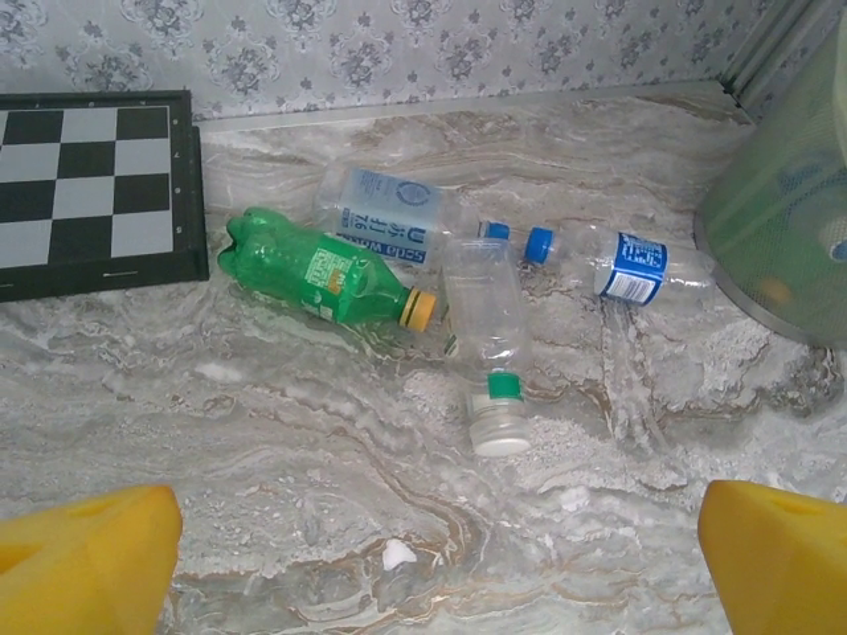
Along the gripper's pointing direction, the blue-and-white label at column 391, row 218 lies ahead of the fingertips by 33 cm.
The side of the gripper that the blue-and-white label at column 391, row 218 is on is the left.
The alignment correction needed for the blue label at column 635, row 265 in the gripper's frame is 16 cm to the right and 7 cm down.
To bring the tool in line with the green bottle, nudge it left.
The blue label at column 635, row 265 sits 38 cm from the gripper's fingertips.
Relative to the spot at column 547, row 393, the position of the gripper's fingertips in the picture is lower.
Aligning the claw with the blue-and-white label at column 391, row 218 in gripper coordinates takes 4 cm to the left and 3 cm down.
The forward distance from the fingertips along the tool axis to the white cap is 21 cm.
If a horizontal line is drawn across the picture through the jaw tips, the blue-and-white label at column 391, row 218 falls above it.
